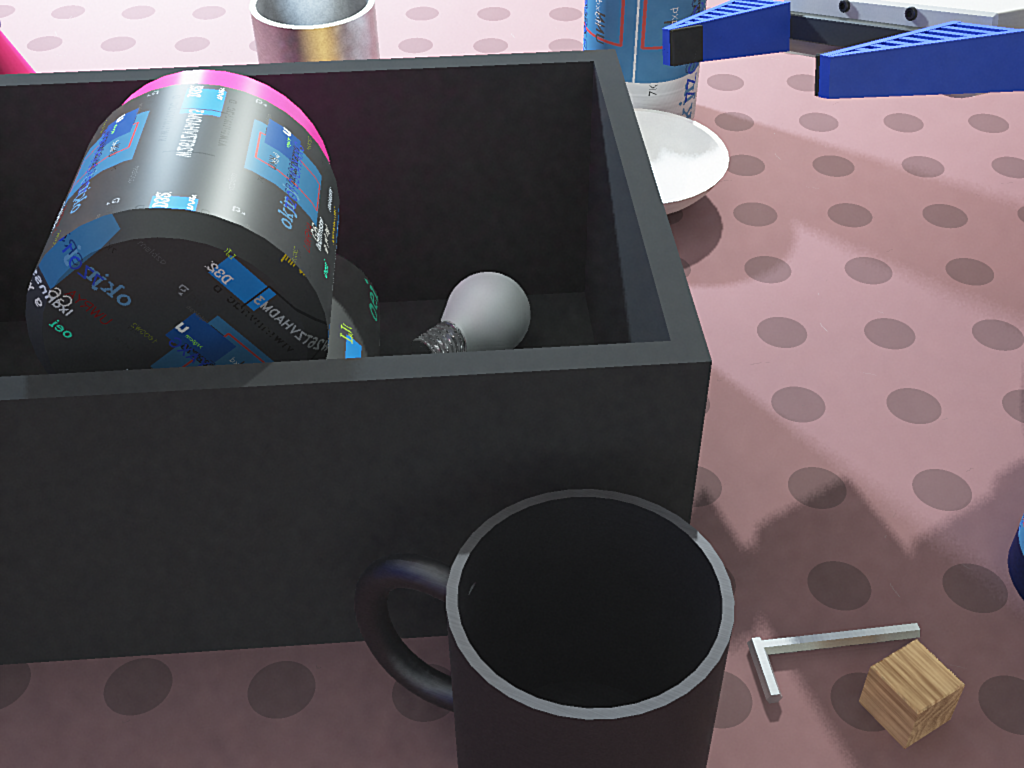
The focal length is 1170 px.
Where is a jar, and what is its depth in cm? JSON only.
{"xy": [191, 235], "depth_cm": 32.7}
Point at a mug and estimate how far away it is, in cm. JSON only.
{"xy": [568, 634], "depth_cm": 37.2}
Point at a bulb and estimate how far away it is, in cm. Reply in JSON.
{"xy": [479, 317], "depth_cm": 49.1}
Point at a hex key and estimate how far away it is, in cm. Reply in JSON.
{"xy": [817, 643], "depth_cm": 40.0}
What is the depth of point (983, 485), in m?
0.460
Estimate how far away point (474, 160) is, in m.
0.501
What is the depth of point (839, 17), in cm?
45.0
